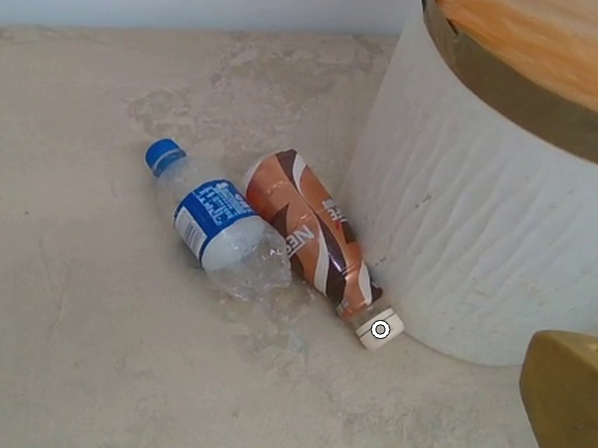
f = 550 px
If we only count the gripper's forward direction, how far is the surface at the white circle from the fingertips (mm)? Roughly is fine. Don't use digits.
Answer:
Two hundred twenty-five millimetres.
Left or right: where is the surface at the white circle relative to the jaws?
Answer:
Right.
